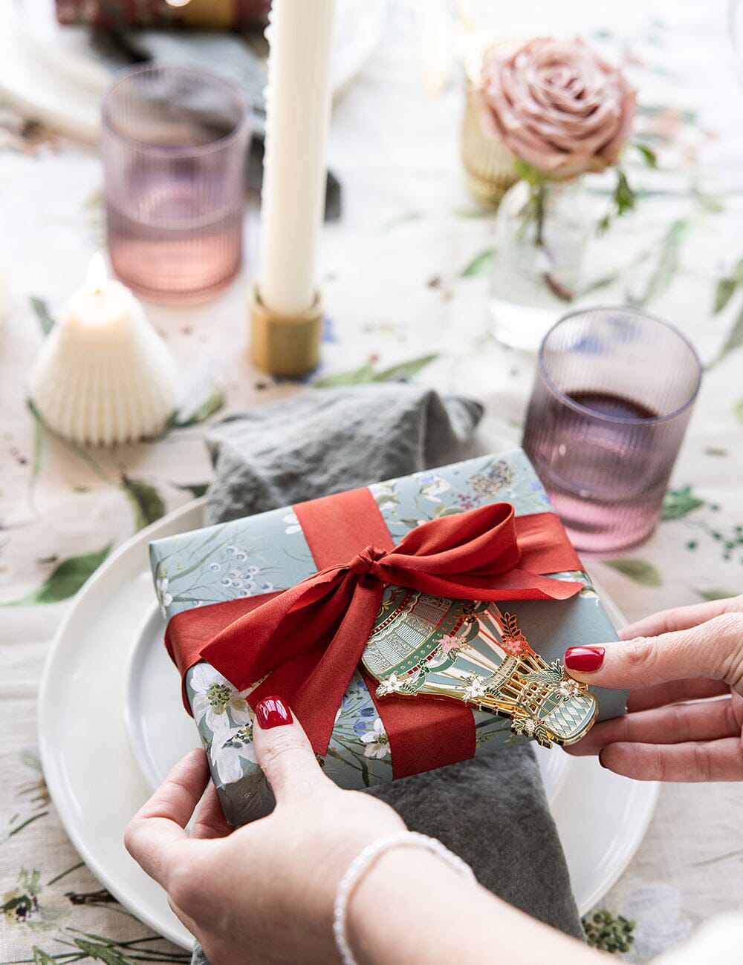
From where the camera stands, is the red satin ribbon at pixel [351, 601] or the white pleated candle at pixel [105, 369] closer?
the red satin ribbon
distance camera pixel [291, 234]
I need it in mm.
around 741 millimetres
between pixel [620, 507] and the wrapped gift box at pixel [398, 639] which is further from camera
pixel [620, 507]
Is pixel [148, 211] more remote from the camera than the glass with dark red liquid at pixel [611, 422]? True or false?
true
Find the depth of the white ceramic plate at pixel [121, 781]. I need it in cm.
around 62 centimetres
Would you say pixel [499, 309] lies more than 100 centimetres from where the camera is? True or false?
false
